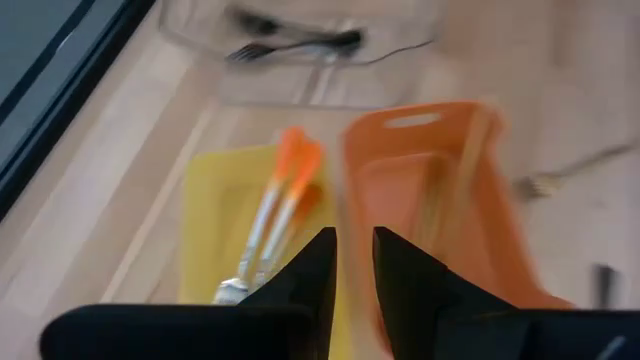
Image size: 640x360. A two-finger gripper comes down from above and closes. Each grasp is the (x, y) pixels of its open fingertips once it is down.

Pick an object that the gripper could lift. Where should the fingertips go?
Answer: [[324, 178], [361, 169]]

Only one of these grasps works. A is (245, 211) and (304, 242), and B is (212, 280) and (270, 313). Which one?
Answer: A

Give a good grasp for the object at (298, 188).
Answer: [[253, 215], [297, 236]]

